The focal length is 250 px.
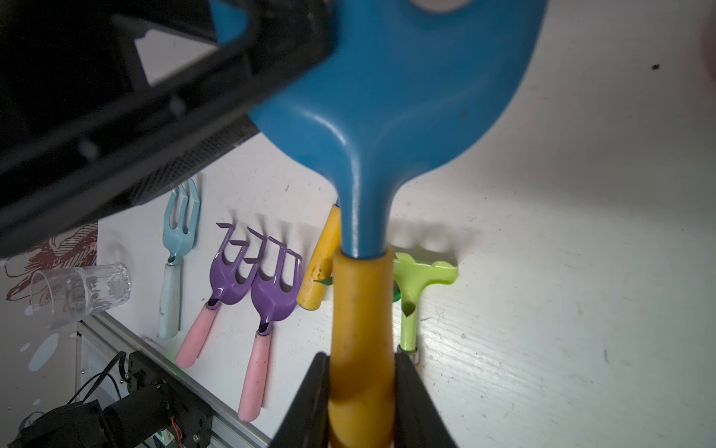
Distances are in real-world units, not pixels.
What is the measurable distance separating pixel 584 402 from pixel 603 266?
9.3 centimetres

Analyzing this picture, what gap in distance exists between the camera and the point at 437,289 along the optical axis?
21.8 cm

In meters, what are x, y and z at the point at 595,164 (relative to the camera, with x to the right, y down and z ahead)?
(0.164, -0.037, 0.172)

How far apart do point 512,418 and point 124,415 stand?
0.46 m

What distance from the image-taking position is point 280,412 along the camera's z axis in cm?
29.9

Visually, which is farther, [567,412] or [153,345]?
[153,345]

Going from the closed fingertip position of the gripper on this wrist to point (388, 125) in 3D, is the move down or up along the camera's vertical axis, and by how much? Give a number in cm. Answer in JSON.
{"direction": "up", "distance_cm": 7.0}

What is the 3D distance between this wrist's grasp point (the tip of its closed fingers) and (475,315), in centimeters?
14.9

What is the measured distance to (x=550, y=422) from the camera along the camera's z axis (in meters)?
0.19

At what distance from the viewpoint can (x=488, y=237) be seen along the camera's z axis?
20.0 cm

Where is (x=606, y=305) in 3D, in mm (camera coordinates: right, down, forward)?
(172, 53, 173)

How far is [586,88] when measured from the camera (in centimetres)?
17.2

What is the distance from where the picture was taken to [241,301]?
0.32m

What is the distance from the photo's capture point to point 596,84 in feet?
0.56

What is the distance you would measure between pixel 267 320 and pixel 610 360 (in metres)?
0.30

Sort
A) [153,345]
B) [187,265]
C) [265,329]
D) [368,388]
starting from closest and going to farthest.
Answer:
[368,388] < [265,329] < [187,265] < [153,345]

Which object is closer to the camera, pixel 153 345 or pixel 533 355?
pixel 533 355

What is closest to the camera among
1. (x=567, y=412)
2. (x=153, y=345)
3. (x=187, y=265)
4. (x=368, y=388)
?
(x=368, y=388)

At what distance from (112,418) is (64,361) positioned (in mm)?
331

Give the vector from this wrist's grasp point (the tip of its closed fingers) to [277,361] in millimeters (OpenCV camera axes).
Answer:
(-94, 103, 203)

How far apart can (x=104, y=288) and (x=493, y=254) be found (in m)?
0.55

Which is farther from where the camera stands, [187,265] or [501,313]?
[187,265]

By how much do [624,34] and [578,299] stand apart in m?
0.17

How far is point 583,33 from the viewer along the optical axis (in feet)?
0.56

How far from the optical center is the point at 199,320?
32.6cm

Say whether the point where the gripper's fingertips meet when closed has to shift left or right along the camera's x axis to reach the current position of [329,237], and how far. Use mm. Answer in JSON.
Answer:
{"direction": "left", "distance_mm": 26}

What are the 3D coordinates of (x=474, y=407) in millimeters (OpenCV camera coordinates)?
(99, 144, 210)
